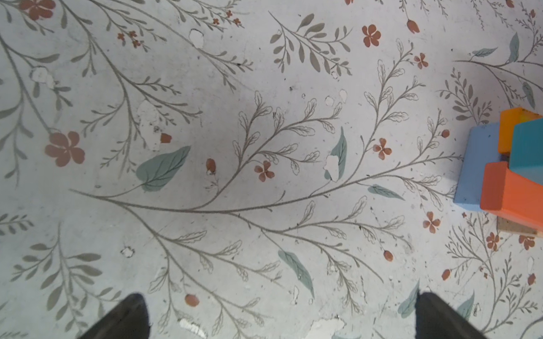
Between the point at (x=108, y=331) and the point at (x=104, y=20), the lens is nearest to the point at (x=108, y=331).
Along the camera's viewing axis, the point at (x=206, y=143) is 6.8 inches out.
Taking the point at (x=190, y=1) as the reference, the point at (x=400, y=93) is farther away by 1.2 inches.
The distance between the lens and the point at (x=172, y=260) is 6.6 inches.
Looking through the camera, the point at (x=111, y=14) is about 6.5 inches away.
A string stretched from the point at (x=108, y=331) to the point at (x=206, y=143) would measure 4.2 inches.
The distance separating the point at (x=111, y=14) and the point at (x=400, y=93) is roughly 7.7 inches.
